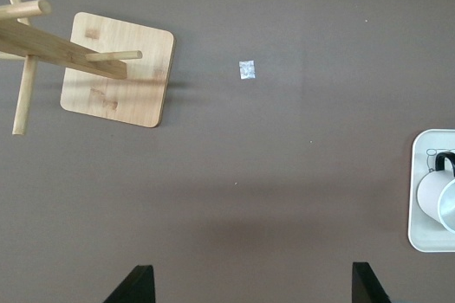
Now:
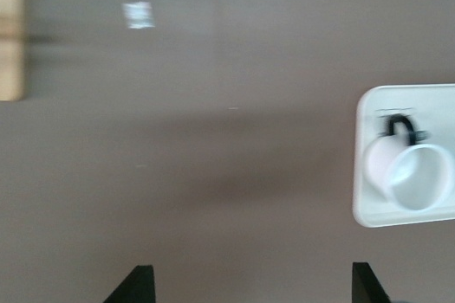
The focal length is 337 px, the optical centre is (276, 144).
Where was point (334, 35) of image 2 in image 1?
[393, 88]
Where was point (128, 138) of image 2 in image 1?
[228, 160]
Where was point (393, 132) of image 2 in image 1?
[441, 168]
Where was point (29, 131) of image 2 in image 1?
[157, 150]
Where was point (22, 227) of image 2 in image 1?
[140, 226]
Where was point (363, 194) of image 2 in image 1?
[415, 221]
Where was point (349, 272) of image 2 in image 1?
[402, 294]
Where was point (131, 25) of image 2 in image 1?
[240, 76]
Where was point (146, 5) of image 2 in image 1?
[252, 63]
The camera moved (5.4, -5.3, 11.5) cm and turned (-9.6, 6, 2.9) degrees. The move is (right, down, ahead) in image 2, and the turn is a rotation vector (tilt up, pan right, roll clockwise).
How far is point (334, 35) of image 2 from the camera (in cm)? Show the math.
Match in image 1: (393, 88)
Lens distortion: small
Without the rotation = (393, 88) rotated by (9.6, -6, -2.9) degrees = (354, 25)
Shift in x = 354 - 334 = 20 px
Pixels from centre = 354 - 276 = 78 px
Depth = (focal length × move right - pixels from centre × move ahead) / shift = (337 × 5.4 - 78 × 11.5) / 20 = (1819.8 - 897) / 20 = 922.8 / 20 = 46.1 cm
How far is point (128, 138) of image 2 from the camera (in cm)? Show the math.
Match in image 1: (228, 160)
Lens distortion: small
Without the rotation = (228, 160) rotated by (9.6, -6, -2.9) degrees = (190, 106)
Shift in x = 190 - 128 = 62 px
Pixels from centre = 190 - 276 = -86 px
Depth = (focal length × move right - pixels from centre × move ahead) / shift = (337 × 5.4 - (-86) × 11.5) / 62 = (1819.8 - (-989)) / 62 = 2808.8 / 62 = 45.3 cm
